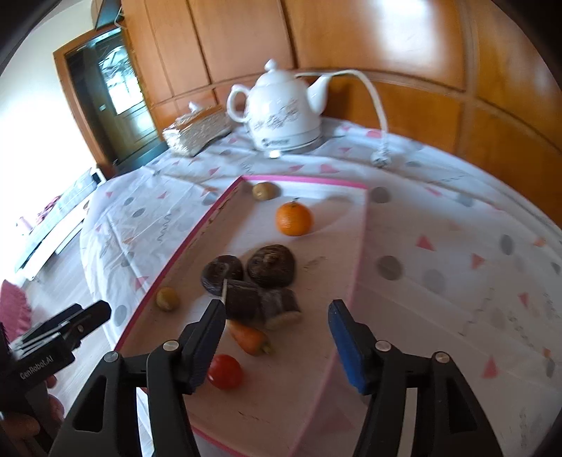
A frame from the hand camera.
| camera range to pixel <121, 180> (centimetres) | 53.2 |
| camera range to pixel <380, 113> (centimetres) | 25.7 |
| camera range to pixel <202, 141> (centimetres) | 52.0 |
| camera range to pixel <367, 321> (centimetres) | 16.9 |
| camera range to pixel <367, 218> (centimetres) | 24.7 |
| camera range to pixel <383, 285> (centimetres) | 18.8 |
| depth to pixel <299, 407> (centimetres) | 12.9 |
